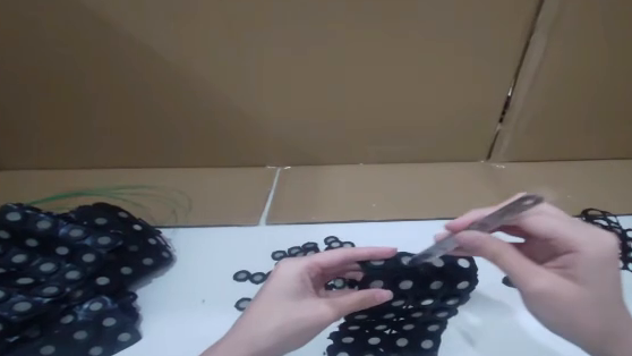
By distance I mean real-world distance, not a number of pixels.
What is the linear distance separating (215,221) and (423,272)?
0.330m

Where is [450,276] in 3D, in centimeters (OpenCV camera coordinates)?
(10.3, 10.1, 25.3)

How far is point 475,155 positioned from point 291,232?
0.344 metres

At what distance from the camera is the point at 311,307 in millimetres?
206

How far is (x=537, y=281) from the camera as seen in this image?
0.483ft

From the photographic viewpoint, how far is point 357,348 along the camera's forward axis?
291mm

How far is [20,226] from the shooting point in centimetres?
37.1

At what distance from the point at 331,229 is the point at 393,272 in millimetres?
223

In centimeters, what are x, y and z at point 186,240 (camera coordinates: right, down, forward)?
(-15.8, 10.5, 47.1)

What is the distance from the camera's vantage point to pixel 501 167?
549mm

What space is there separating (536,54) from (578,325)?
1.529 ft

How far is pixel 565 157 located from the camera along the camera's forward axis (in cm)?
54.4

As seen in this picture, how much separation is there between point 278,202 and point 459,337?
331mm

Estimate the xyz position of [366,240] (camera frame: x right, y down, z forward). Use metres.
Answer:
(0.063, 0.103, 0.432)

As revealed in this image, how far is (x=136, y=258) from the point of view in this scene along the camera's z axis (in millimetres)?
402

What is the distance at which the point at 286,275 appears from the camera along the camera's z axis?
22.6 cm

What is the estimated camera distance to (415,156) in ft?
1.916

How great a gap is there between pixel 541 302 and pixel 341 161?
18.78 inches
